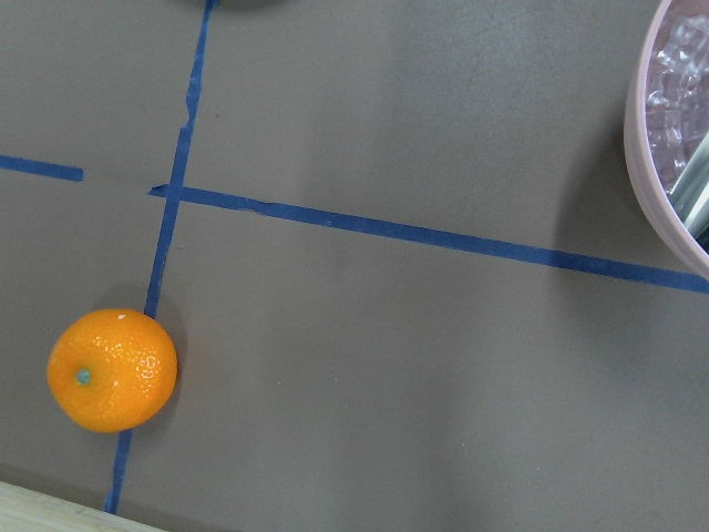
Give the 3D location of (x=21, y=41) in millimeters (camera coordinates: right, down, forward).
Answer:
(-252, -168, 384)

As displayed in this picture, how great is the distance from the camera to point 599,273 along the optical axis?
313 mm

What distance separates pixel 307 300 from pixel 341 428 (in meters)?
0.086

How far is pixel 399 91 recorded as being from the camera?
13.23 inches

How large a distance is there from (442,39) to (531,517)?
0.307m

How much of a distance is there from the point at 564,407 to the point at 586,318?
0.056 m

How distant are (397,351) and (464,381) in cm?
4.6

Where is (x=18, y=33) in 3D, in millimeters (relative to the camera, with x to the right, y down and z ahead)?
(-255, -174, 385)

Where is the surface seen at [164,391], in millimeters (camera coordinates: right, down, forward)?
(-122, 81, 327)

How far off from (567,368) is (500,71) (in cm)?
19.1

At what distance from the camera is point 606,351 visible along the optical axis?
31.1 cm

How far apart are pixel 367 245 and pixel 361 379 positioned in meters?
0.088

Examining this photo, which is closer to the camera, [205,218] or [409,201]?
[409,201]

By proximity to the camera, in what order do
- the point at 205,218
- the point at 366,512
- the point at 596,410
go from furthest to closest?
the point at 205,218 > the point at 366,512 > the point at 596,410

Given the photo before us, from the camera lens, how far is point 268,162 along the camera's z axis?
0.349 m

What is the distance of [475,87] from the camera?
0.328 meters

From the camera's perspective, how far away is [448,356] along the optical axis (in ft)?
1.069

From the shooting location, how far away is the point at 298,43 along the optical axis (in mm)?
348

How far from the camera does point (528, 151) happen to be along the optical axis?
0.322 metres

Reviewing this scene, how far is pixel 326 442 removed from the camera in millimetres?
336

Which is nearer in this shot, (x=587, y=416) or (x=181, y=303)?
(x=587, y=416)

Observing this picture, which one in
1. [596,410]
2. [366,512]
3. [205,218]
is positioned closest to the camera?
[596,410]
